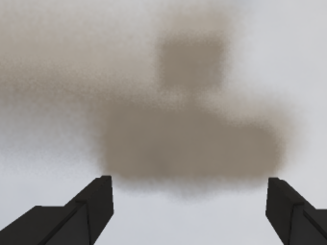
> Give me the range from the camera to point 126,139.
Maybe 174 mm.
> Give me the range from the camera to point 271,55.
Maybe 155 mm.
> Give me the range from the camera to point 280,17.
Maybe 152 mm.
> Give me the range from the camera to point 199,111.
Maybe 165 mm.
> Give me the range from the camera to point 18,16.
Maybe 172 mm.
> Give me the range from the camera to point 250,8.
Maybe 154 mm.
